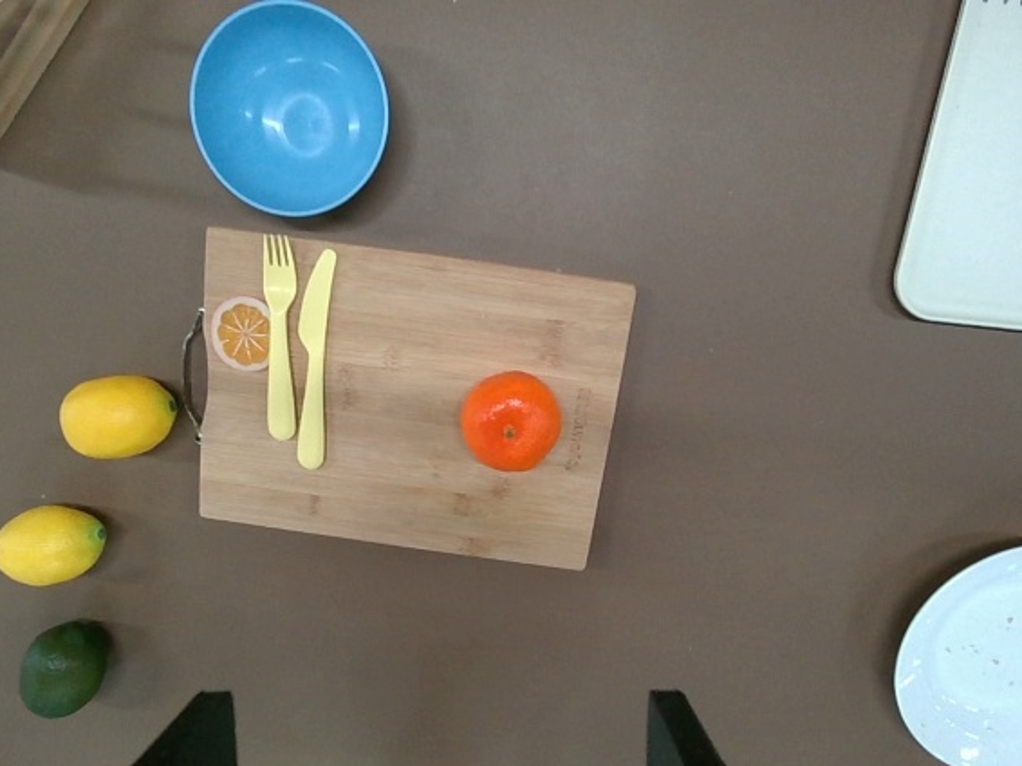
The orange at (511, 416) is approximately 7.3 centimeters in width.
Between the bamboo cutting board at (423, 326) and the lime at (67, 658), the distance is 41.3 centimeters.
